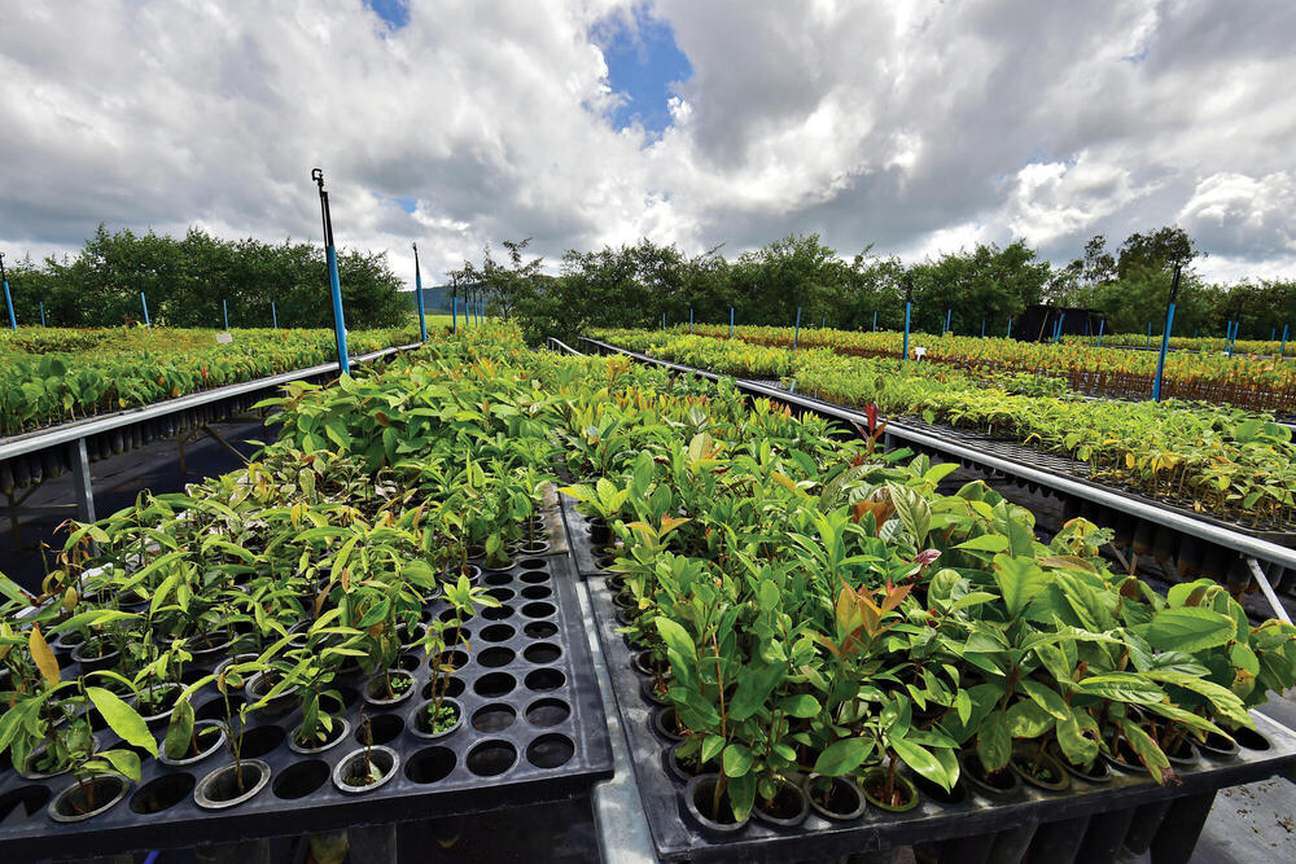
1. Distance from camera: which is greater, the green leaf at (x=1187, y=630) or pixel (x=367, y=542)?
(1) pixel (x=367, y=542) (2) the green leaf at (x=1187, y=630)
1
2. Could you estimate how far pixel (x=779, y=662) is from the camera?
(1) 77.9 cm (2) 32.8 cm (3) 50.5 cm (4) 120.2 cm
3
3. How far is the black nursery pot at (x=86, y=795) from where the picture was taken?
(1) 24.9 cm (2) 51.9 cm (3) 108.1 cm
2
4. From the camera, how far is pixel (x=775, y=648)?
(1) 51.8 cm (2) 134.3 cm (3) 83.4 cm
1
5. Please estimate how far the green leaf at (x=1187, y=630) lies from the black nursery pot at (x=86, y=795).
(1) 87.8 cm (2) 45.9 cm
1
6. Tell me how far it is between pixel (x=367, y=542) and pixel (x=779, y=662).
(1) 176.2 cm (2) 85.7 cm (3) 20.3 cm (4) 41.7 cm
4
